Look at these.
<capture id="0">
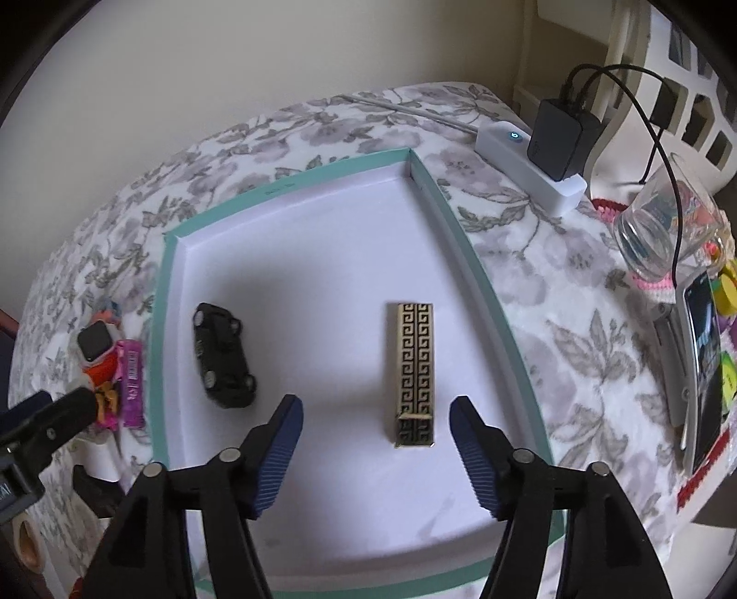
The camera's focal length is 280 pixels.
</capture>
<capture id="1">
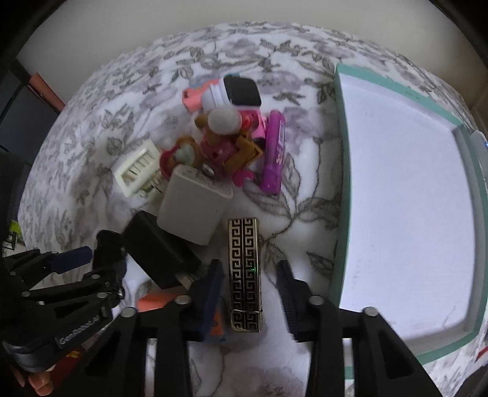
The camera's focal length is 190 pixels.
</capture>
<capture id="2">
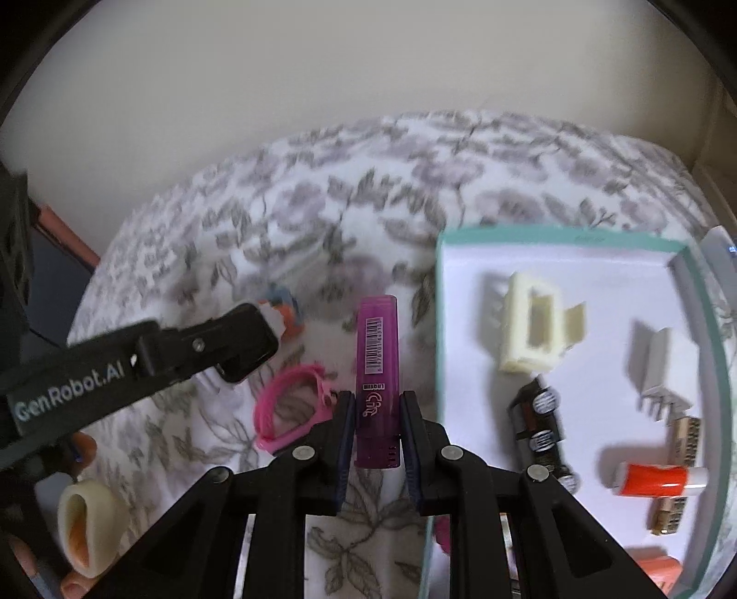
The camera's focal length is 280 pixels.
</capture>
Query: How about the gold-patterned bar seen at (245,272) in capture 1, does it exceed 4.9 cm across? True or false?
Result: False.
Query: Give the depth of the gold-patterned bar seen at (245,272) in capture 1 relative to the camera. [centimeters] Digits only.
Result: 12.1
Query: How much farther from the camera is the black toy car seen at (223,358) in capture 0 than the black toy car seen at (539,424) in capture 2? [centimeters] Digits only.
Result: 4.6
